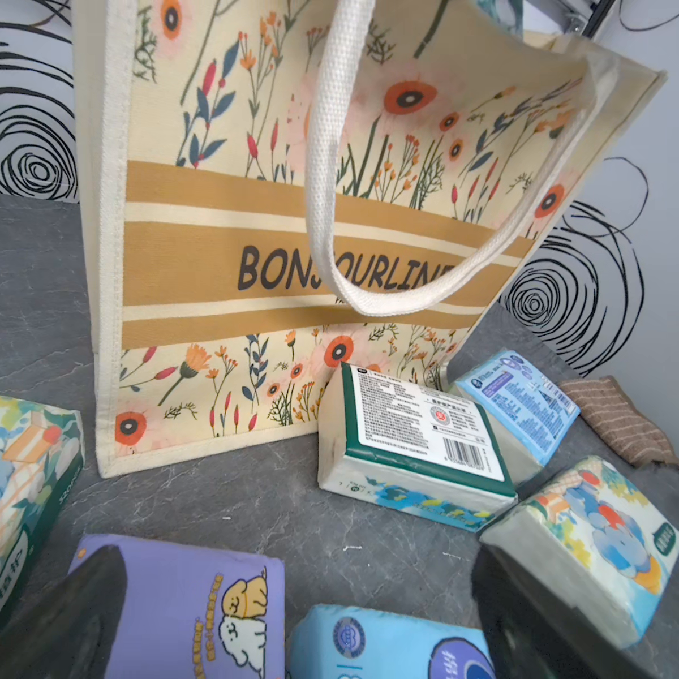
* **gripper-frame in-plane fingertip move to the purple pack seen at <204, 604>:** Left by 1.7 inches and down by 3.2 inches
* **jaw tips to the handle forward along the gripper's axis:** 6.7 inches
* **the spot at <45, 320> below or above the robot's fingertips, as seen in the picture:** Above
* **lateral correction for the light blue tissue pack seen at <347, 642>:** Right by 0.9 inches
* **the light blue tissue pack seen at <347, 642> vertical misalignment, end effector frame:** Down by 4.2 inches
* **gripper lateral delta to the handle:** Right by 1.4 inches
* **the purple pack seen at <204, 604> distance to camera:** 6.5 inches
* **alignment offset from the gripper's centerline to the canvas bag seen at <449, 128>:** Right by 4.0 inches and up by 3.7 inches
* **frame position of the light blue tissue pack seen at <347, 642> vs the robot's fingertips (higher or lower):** Lower
